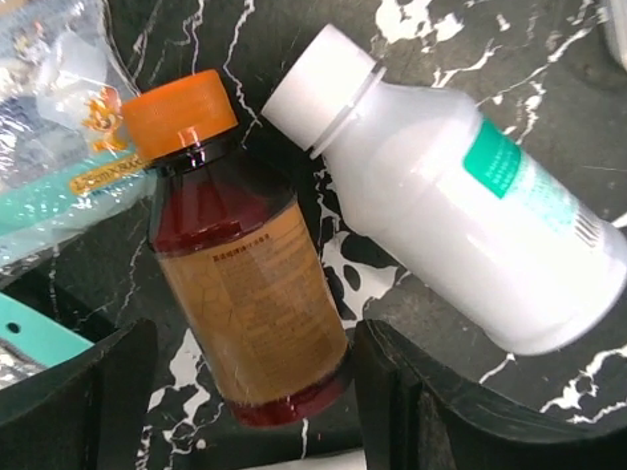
[request] Do you think the white bottle seen at (461, 215) or the spot at (425, 51) is closer to the camera?
[reply] white bottle seen at (461, 215)
[request] How far does the amber bottle seen at (243, 294) lie from the point of view of this shot (metres)? Leave out the unit.
[reply] 0.135
[request] What's the depth of the spot at (432, 324) in this frame (metres)? Leave out the unit.
[reply] 0.185
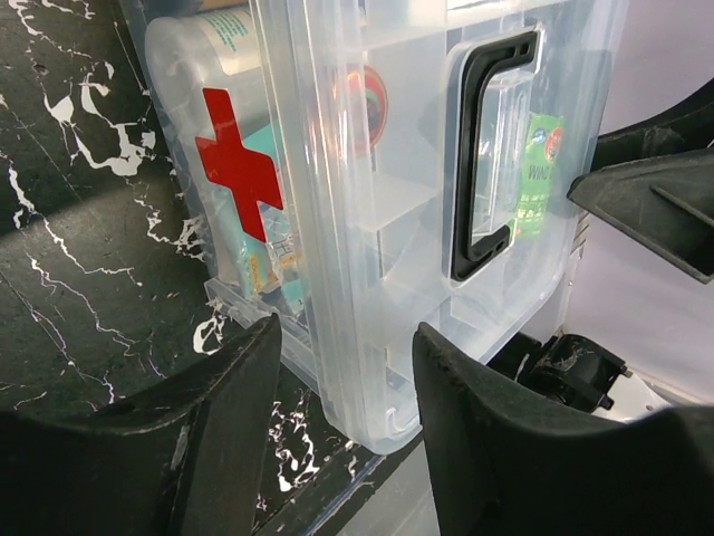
[request] Do you think the red cross seen at (237, 162) or the spot at (181, 208) is closer to the camera?
[reply] red cross seen at (237, 162)
[request] How far does the spot at (84, 82) lie from the point of view of this shot (metres)? Leave out the unit.
[reply] 0.169
[request] What's the depth of the spot at (285, 111) in this frame (metres)? Leave out the unit.
[reply] 0.106
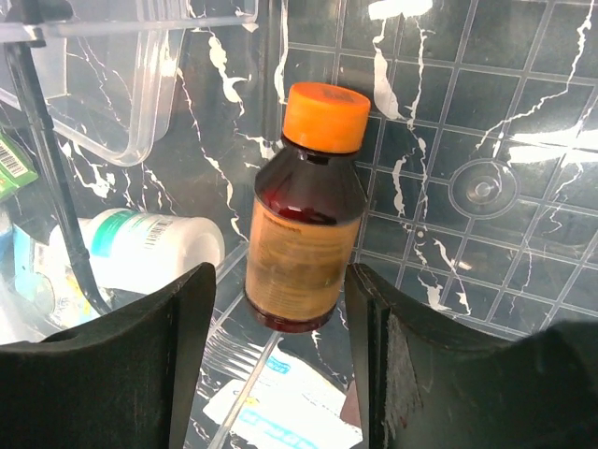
[request] Do you think the spot at (377, 37) or the spot at (549, 292) is closer to the camera?
[reply] spot at (377, 37)
[request] How far does the orange cap seen at (325, 118) lie from the point of view of this shot (metres)? Leave out the unit.
[reply] 0.122
[request] What's the depth of the spot at (132, 106) in this frame (metres)? Leave out the unit.
[reply] 0.189
